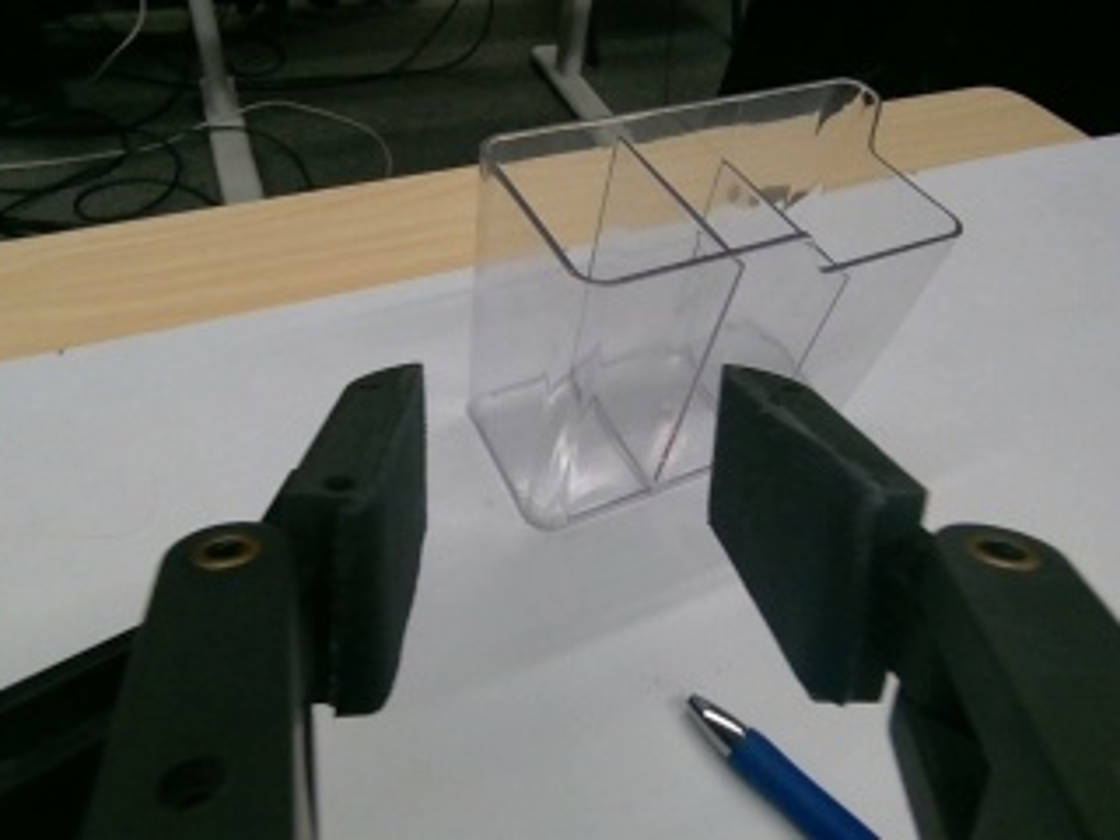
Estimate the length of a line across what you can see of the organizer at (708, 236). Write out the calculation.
Real span ≈ 13.6 cm
Opposite edges: (472, 340), (935, 264)
Span in pixels = sqrt((935 - 472)^2 + (340 - 264)^2) = 469 px
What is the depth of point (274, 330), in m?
0.285
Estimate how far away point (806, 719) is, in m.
0.210
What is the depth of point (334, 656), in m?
0.080
